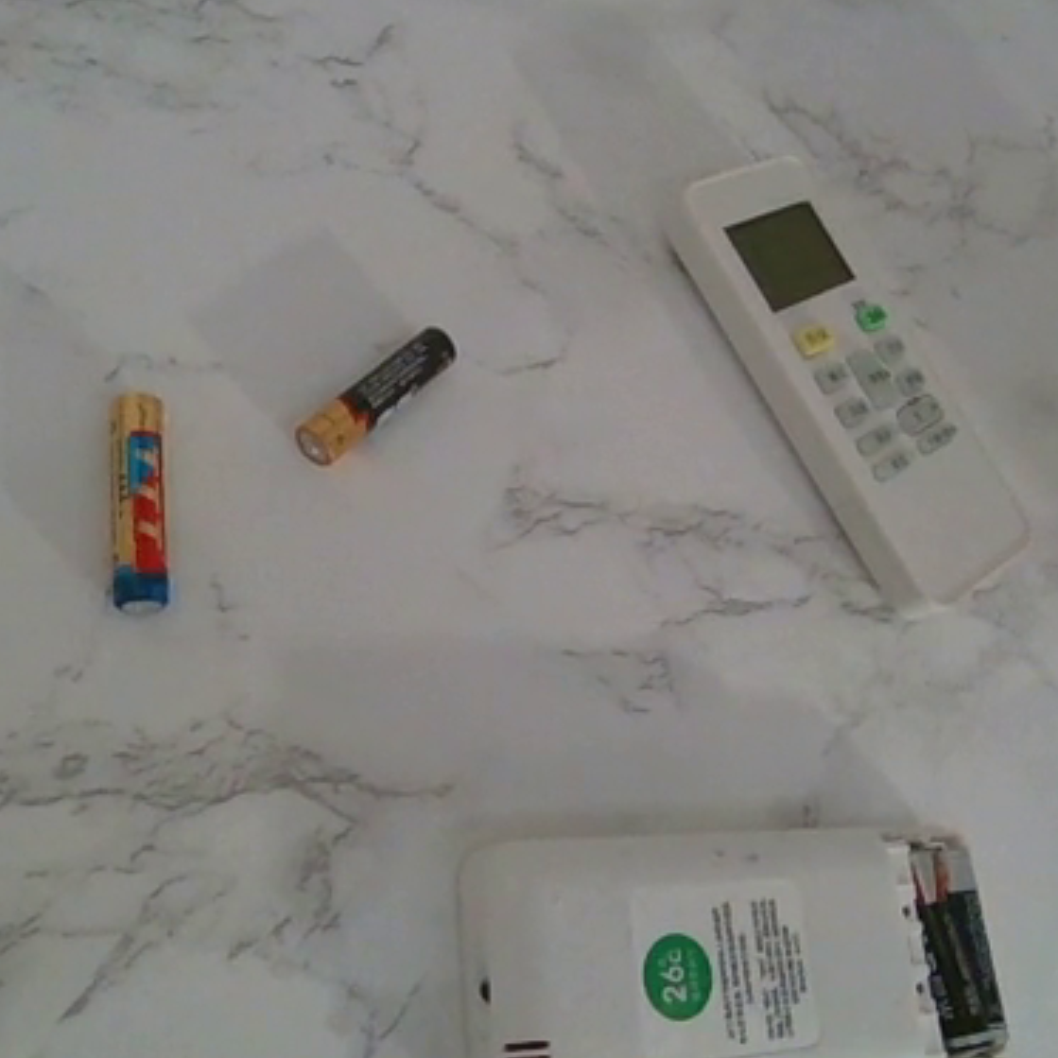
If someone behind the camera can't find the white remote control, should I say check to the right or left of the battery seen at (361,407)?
right
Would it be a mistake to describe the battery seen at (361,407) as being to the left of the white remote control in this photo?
no
